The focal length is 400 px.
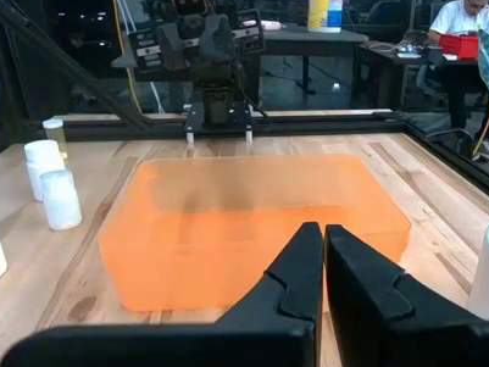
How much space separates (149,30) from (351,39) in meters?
0.808

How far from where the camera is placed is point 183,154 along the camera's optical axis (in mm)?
678

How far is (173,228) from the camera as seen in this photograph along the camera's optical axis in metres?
0.461

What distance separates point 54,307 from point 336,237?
1.087 ft

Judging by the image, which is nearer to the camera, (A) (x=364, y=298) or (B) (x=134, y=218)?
(A) (x=364, y=298)

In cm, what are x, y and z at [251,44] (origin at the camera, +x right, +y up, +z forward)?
(1.1, 19.7, 55.4)

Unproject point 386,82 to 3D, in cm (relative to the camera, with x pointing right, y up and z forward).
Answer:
(103.5, 73.4, 274.0)

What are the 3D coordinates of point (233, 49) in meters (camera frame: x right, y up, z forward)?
(-0.014, 0.187, 0.549)

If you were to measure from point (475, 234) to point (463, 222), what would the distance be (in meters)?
0.028

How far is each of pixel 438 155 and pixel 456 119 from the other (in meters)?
2.645

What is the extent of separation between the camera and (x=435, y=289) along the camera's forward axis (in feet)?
1.139

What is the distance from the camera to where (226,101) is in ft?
2.399

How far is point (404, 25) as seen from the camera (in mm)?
3250

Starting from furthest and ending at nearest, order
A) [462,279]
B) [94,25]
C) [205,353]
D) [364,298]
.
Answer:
[94,25]
[462,279]
[364,298]
[205,353]

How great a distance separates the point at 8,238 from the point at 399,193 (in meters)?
0.474

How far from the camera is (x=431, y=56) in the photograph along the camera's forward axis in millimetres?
2246

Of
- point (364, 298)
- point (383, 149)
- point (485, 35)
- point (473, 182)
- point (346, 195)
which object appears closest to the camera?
point (364, 298)

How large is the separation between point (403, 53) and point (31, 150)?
2405mm

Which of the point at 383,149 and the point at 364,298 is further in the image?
the point at 383,149

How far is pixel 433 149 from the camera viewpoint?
65.2cm

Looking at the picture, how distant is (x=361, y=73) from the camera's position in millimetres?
3264

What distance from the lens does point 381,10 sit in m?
3.241

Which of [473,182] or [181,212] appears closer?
[181,212]
